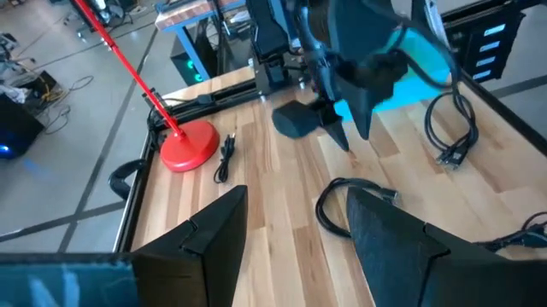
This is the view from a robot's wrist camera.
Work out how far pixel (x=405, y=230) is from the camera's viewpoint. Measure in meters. 0.07 m
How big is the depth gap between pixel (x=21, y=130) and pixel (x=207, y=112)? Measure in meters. 2.25 m
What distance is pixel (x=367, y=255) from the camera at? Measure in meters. 0.09 m
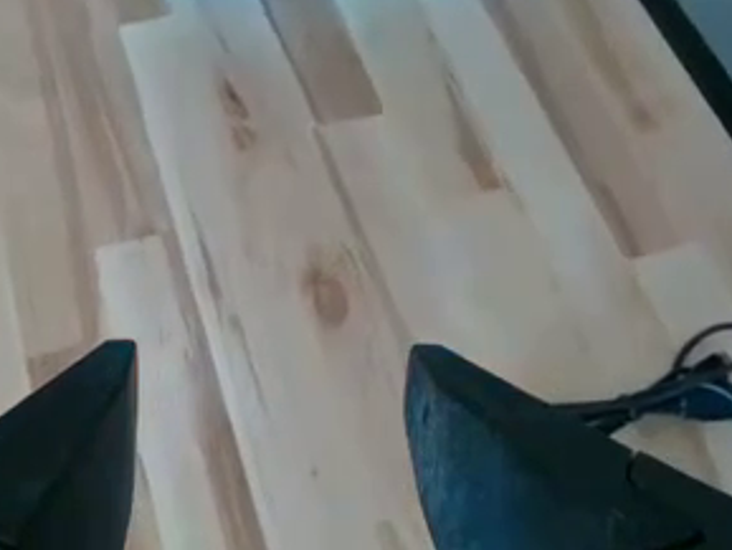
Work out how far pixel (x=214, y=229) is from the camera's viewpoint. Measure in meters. 0.43 m
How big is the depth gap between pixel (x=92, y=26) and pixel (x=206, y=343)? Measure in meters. 0.08 m
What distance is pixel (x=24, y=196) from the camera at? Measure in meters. 0.42 m
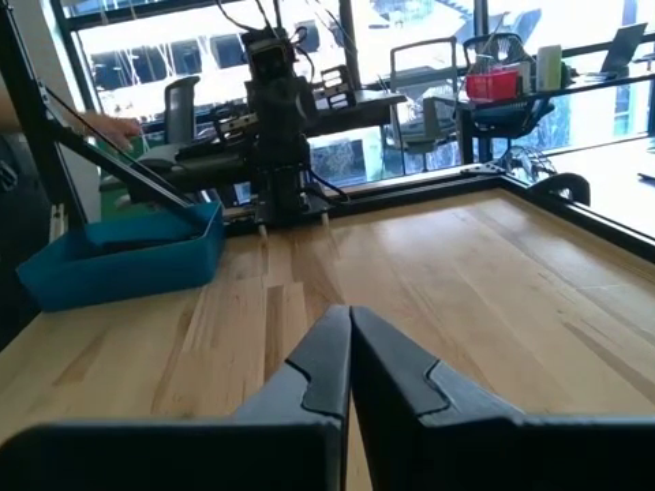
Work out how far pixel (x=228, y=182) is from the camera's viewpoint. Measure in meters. 1.12 m
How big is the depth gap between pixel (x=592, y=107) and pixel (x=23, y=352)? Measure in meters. 3.28 m
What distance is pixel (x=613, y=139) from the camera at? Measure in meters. 3.88 m
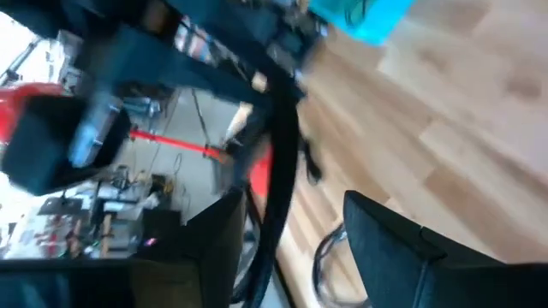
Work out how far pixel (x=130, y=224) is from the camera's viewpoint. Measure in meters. 3.81 m
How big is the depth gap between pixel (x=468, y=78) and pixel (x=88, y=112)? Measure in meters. 0.22 m
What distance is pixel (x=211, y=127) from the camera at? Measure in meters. 3.69 m
